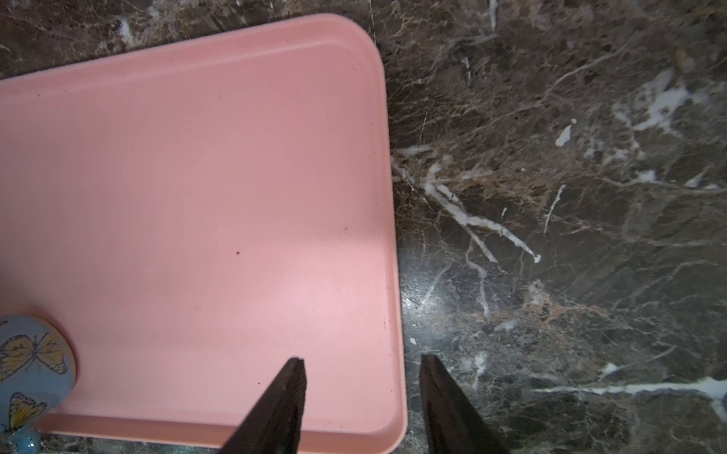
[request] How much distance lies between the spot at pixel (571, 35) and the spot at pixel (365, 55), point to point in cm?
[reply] roughly 10.8 centimeters
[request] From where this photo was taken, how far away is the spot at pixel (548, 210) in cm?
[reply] roughly 15.0 centimeters
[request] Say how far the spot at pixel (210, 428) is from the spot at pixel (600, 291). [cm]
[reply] roughly 30.2 centimeters
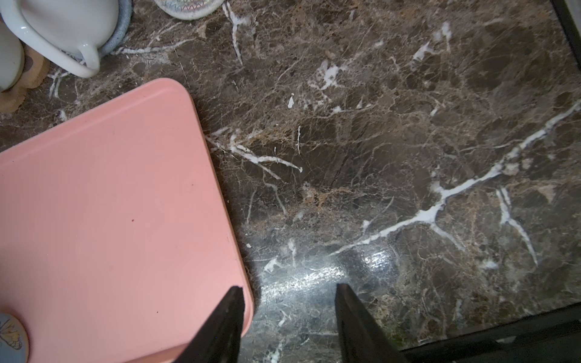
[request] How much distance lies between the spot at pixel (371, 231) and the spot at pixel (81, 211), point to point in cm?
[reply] roughly 32.8 centimeters
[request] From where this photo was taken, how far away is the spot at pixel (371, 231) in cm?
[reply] roughly 20.1 centimeters
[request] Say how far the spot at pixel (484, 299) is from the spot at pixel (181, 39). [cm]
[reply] roughly 39.8 centimeters
